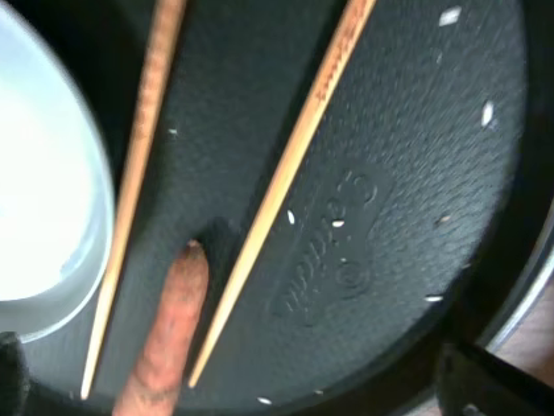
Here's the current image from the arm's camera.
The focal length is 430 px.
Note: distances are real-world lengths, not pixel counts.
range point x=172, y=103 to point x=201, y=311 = 9.9 centimetres.
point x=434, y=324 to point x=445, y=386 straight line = 11.6 centimetres.
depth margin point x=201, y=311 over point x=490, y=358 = 12.0 centimetres.
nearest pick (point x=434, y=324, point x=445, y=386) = Point x=445, y=386.
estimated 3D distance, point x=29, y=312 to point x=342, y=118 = 19.2 centimetres.
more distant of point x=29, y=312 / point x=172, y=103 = Point x=29, y=312.
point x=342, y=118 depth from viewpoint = 16.9 centimetres.
